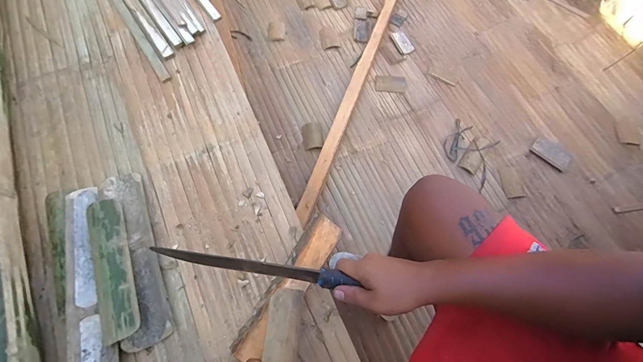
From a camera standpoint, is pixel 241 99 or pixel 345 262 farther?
pixel 241 99

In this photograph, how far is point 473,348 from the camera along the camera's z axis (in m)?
0.385

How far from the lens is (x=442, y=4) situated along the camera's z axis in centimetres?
137.7

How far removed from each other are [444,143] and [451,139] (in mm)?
27

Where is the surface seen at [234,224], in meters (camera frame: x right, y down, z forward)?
(-0.157, 0.079, 0.557)

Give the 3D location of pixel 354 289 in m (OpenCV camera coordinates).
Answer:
(0.043, 0.140, 0.401)

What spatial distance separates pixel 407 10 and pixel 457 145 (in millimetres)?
680

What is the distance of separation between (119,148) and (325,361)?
1.765ft

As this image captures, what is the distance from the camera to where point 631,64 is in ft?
4.149

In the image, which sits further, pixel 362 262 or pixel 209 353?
pixel 209 353

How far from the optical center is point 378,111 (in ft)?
3.885

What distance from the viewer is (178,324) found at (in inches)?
19.38

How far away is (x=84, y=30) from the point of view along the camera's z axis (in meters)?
0.703

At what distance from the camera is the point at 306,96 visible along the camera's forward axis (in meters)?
1.220

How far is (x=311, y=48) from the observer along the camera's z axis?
4.229ft

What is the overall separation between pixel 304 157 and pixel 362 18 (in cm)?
69.2

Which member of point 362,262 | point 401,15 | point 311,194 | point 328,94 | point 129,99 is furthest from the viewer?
point 401,15

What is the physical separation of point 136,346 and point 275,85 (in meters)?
1.002

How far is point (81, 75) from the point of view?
2.162 ft

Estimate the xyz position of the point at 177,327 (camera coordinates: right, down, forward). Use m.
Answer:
(-0.228, 0.232, 0.491)

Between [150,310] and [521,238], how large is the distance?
56.5 centimetres

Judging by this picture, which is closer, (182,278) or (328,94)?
(182,278)

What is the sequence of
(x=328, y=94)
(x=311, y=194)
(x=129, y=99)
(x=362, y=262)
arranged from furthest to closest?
1. (x=328, y=94)
2. (x=311, y=194)
3. (x=129, y=99)
4. (x=362, y=262)
